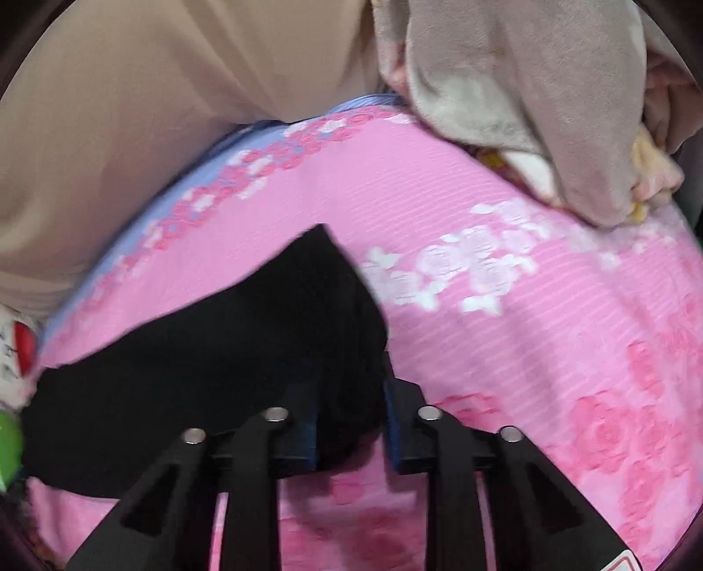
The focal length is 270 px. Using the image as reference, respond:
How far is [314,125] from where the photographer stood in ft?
0.998

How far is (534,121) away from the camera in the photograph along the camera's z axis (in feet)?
0.535

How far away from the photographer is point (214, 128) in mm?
342

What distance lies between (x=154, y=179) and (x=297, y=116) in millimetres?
271

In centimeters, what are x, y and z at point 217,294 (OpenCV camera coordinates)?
(-9.8, 0.0, 18.0)

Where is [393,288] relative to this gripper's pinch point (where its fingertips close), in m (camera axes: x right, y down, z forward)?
(0.022, -0.040, 0.020)

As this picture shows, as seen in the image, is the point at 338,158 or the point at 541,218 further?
the point at 338,158

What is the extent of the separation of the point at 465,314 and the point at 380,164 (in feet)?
0.529

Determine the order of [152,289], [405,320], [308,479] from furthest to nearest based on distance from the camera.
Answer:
[152,289] > [405,320] > [308,479]

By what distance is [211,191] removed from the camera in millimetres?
292

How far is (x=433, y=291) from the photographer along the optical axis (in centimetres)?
14.0

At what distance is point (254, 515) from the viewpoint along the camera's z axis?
42 millimetres

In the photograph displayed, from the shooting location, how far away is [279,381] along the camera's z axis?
5.18 inches

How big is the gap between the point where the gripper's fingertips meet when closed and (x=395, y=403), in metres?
0.045

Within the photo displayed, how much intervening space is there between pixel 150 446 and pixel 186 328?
0.092 m

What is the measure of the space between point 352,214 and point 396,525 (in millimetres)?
192

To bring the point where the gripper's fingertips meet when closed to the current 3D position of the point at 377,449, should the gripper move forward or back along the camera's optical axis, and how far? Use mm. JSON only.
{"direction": "back", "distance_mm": 24}

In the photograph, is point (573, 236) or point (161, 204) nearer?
point (573, 236)

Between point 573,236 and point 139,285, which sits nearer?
point 573,236

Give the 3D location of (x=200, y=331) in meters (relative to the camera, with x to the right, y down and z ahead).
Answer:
(-0.104, 0.025, 0.164)

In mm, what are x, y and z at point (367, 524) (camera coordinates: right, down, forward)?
(7, 100, 86)

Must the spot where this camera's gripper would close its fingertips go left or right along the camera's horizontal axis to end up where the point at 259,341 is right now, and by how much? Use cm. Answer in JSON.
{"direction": "left", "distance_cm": 5.5}

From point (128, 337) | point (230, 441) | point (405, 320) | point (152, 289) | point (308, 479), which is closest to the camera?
point (230, 441)

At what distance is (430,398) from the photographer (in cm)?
11.2

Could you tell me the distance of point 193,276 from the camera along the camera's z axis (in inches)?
8.08

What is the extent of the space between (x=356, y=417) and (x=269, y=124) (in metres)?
0.420

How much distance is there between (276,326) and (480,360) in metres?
0.110
